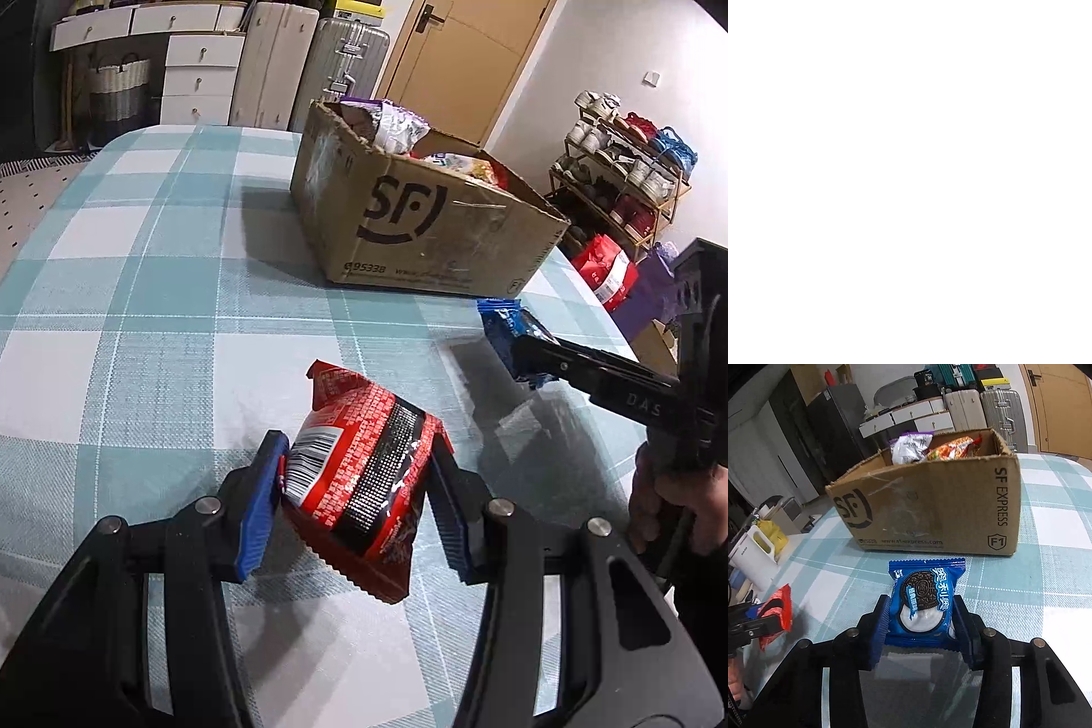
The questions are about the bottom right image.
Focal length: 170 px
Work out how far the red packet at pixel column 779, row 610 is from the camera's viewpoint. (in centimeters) 16.2
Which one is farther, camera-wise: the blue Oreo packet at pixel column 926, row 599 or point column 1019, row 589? point column 1019, row 589
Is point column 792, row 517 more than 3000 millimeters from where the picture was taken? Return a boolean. false
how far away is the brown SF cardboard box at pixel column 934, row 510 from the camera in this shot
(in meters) 0.158
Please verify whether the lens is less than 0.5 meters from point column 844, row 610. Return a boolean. true
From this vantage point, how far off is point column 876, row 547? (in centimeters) 24.6
